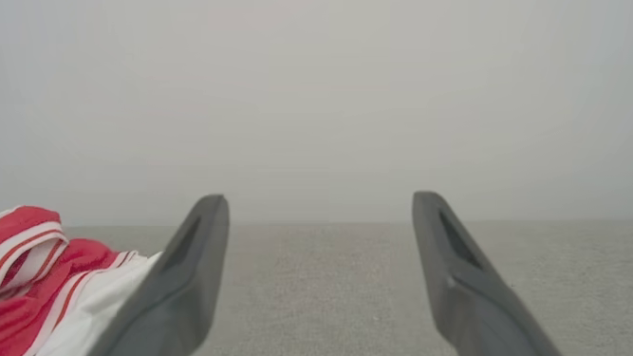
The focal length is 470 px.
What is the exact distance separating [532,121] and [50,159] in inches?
26.11

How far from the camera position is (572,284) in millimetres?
367

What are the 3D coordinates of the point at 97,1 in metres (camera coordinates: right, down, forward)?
(-0.258, -0.207, 0.531)

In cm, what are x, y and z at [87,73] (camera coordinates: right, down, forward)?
(-28.2, -12.9, 56.8)

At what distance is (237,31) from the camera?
0.562 meters

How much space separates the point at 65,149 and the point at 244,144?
0.231 metres

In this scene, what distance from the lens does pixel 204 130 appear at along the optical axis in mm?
614

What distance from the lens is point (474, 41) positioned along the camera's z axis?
59.7 centimetres

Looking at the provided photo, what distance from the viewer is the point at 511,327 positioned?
0.229ft

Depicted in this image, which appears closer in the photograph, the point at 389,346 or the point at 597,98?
the point at 389,346

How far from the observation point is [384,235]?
439 mm

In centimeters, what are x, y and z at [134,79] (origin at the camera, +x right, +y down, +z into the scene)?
(-22.7, -12.4, 57.6)

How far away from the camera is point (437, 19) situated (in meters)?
0.579

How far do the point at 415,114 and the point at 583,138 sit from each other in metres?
0.267

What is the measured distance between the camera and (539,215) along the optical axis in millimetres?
727

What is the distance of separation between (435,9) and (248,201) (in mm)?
363

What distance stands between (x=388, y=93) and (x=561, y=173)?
30.7cm

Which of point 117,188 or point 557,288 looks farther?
point 117,188

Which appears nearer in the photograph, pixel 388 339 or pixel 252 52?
pixel 388 339

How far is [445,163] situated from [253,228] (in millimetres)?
334

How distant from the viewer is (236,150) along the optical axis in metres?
0.631
